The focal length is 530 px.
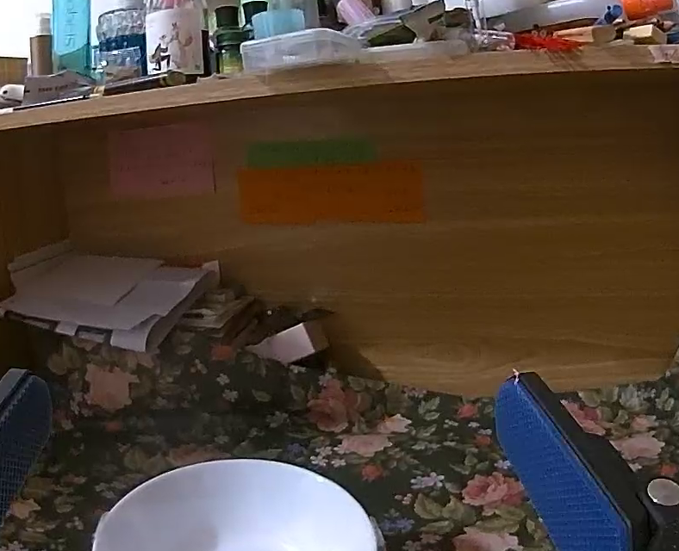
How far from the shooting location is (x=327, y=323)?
61.1 cm

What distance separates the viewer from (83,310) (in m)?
0.494

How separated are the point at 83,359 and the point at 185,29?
347 millimetres

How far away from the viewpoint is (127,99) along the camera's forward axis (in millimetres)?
356

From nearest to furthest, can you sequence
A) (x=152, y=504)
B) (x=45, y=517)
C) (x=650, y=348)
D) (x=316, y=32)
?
(x=152, y=504) < (x=316, y=32) < (x=45, y=517) < (x=650, y=348)

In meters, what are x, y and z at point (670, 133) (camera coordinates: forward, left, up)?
(0.465, -0.351, 0.136)

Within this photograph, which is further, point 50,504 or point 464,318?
point 464,318

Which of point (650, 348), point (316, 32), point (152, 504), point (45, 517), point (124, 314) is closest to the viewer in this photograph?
point (152, 504)

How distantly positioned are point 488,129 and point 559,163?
8.3 centimetres

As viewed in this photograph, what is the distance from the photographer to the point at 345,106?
53.8cm

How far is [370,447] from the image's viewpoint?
49.9 cm

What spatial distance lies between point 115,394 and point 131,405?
0.020m

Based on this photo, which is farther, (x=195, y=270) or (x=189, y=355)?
(x=195, y=270)

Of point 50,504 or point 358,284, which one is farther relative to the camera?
point 358,284

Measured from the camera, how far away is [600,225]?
0.512 m

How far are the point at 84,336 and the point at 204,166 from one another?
0.790 ft

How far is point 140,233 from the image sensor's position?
0.637 meters

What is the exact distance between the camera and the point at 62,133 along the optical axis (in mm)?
621

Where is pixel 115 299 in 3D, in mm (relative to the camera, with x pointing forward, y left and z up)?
(514, 230, -27)

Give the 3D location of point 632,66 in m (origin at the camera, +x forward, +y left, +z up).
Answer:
(0.276, -0.186, 0.123)

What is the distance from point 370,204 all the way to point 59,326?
0.351 m

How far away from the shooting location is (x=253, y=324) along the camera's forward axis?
0.591 m

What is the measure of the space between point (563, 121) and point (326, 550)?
44.2cm
